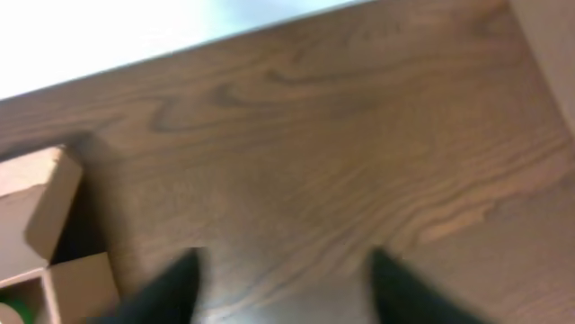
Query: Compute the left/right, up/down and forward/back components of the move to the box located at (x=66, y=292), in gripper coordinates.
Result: left by 0.209m / down by 0.157m / forward by 0.125m
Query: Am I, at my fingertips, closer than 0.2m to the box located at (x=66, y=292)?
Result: no
